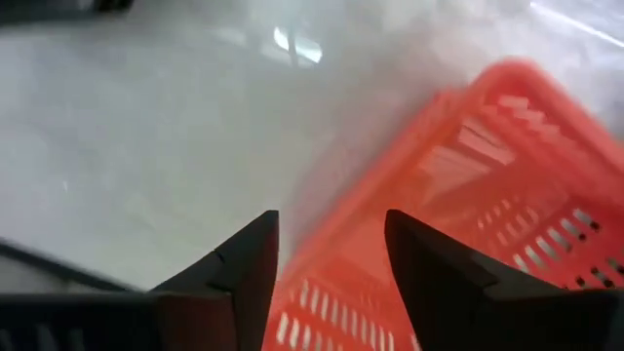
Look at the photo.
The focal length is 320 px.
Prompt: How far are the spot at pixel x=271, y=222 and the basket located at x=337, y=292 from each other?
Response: 5in

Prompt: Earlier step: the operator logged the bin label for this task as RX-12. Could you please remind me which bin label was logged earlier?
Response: The bin label logged earlier was RX-12.

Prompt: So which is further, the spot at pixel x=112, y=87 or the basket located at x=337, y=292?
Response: the basket located at x=337, y=292

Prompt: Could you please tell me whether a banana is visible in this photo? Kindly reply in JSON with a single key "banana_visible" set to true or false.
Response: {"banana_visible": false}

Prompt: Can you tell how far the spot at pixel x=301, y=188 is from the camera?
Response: 7in

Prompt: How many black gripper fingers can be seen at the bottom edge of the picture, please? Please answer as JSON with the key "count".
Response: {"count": 2}

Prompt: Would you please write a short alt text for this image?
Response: A robot gripper's view of a reddish-orange slotted plastic basket on a pale, shiny surface.

